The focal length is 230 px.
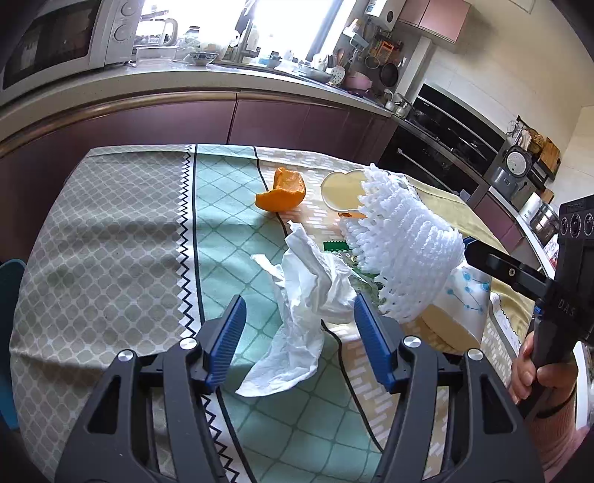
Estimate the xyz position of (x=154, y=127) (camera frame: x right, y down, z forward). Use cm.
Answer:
(-31.8, -24.7, 38.2)

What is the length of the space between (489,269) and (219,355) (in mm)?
176

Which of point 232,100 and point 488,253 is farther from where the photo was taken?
point 232,100

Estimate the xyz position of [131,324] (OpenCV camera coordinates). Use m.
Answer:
(-0.106, 0.053, 0.108)

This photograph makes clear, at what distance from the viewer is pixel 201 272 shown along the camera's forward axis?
157mm

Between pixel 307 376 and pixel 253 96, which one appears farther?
pixel 253 96

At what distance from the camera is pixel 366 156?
1644mm

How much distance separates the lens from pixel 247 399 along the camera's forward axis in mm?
107

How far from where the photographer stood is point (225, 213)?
0.684 feet

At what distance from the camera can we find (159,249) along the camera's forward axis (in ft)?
0.51

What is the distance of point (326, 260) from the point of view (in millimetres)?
134

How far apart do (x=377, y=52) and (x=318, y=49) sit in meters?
0.64

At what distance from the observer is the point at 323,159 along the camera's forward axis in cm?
36.5

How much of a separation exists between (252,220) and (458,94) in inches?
90.79

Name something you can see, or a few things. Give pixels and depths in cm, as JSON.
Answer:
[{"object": "cloth-covered worktop", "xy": [111, 230], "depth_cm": 14.4}, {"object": "crumpled white tissue", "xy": [304, 297], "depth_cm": 12.5}]

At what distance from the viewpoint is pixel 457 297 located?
6.85 inches

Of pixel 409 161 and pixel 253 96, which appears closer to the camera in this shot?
pixel 253 96

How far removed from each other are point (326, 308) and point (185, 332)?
89 millimetres
